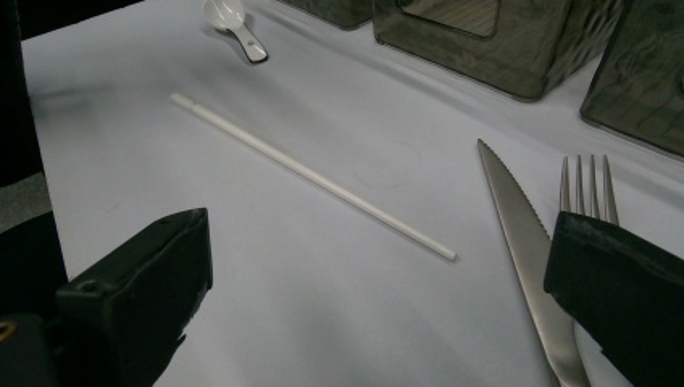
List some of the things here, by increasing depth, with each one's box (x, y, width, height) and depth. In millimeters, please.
- silver knife: [478, 140, 112, 247], 157 mm
- silver fork: [560, 155, 59, 71], 159 mm
- transparent gray plastic bin: [581, 0, 103, 156], 172 mm
- transparent gray plastic bin: [373, 0, 251, 100], 199 mm

